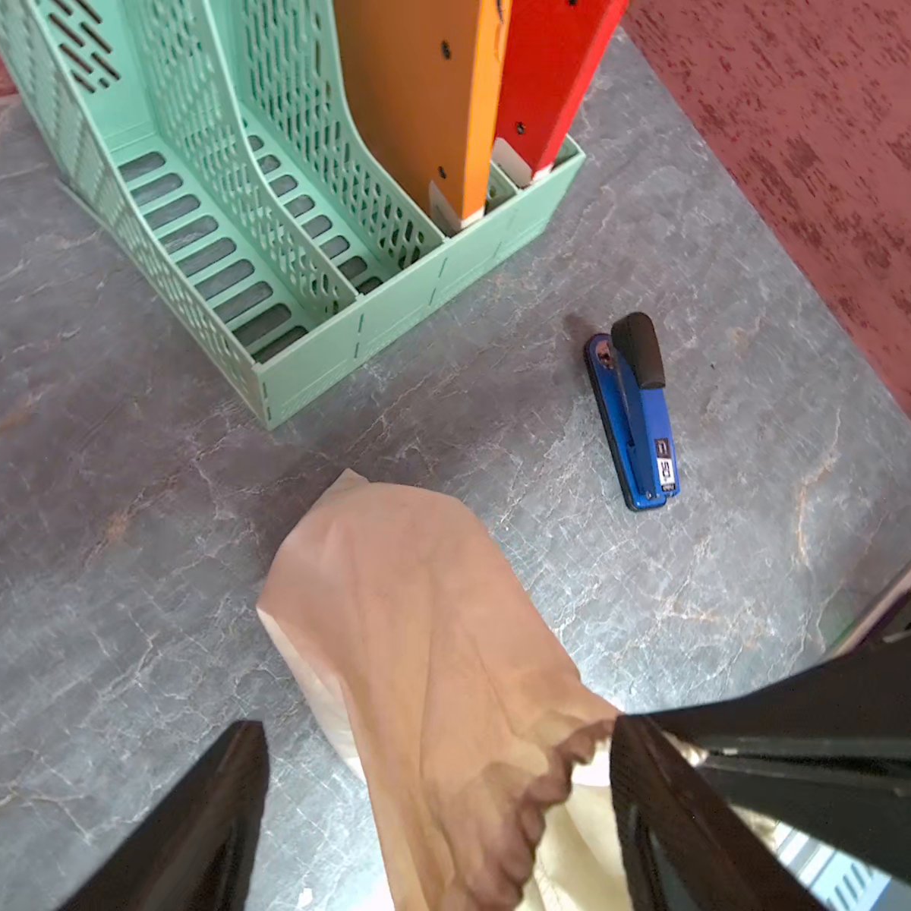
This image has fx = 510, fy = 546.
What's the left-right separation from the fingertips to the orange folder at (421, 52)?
left: 0.009 m

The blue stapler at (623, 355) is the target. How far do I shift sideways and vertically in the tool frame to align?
right: 0.156 m; down: 0.039 m

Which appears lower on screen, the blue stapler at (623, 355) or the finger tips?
the finger tips

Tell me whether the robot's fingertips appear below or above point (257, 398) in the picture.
below

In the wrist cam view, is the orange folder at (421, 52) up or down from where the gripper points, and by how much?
up: 0.146 m

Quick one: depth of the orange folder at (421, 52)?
0.285 m

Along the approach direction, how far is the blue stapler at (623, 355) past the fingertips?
0.359 m

